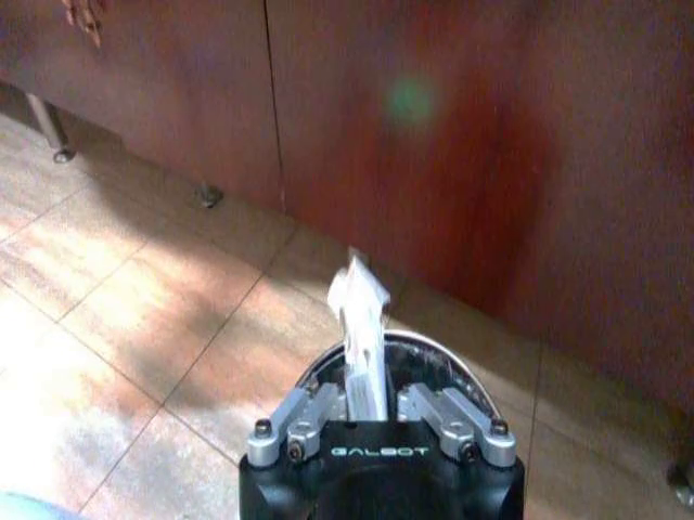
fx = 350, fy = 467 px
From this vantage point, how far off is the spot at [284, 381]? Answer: approx. 25.3 in
